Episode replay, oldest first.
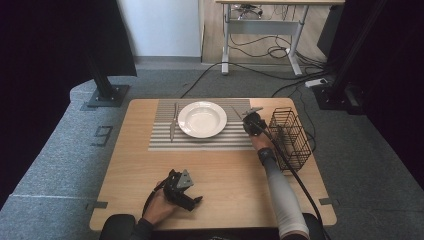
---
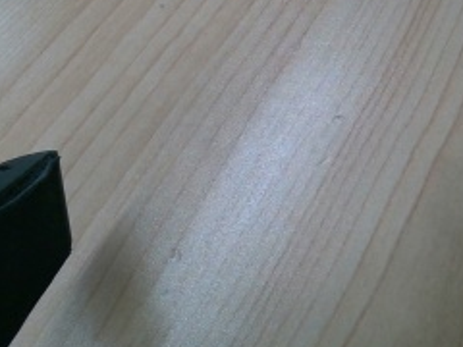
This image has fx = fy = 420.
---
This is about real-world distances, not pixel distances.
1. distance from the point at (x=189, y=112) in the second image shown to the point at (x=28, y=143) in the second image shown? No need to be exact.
5 cm.
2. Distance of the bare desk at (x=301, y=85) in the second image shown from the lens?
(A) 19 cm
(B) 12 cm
B
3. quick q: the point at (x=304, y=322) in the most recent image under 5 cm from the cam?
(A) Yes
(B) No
B
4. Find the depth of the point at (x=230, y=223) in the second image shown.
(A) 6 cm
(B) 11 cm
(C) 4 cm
B
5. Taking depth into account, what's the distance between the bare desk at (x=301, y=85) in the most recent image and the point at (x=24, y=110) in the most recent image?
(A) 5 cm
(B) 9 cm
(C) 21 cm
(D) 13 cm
B
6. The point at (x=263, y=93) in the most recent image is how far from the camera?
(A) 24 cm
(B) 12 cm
B
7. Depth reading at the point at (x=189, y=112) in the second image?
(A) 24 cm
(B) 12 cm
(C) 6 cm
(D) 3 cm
B
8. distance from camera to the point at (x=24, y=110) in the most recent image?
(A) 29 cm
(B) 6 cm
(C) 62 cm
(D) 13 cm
D
